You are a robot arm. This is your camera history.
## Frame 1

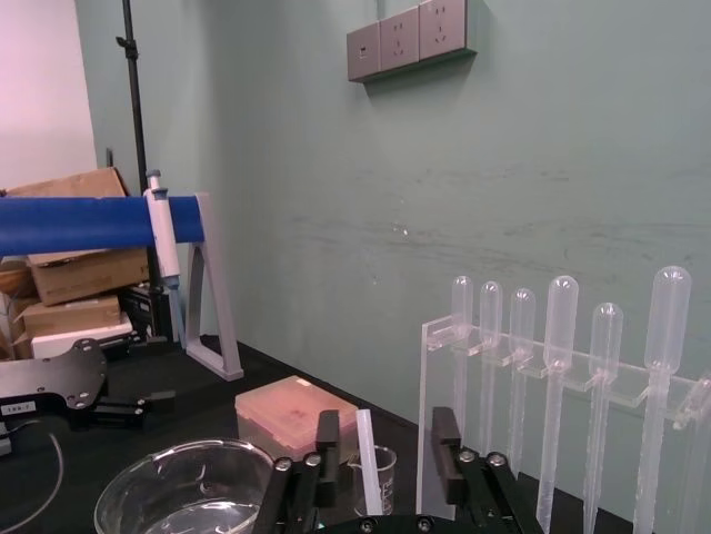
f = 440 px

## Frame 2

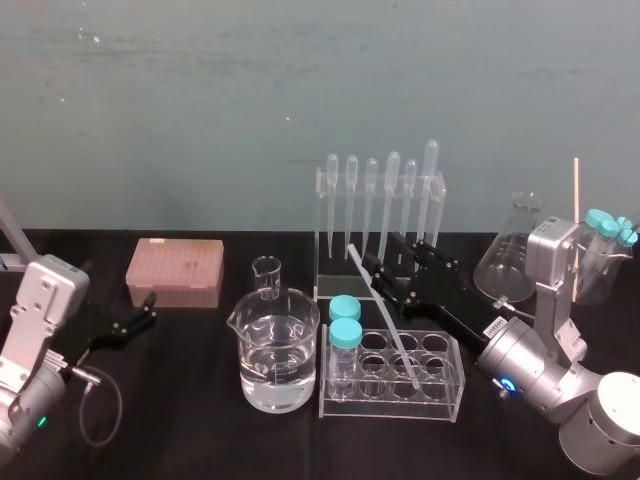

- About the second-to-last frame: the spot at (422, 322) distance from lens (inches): 33.3
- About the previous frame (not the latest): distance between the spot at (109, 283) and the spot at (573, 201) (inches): 65.5
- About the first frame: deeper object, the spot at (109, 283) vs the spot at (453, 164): spot at (109, 283)
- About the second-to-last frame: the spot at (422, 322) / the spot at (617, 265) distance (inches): 14.2
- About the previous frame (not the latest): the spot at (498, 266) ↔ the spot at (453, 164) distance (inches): 7.4
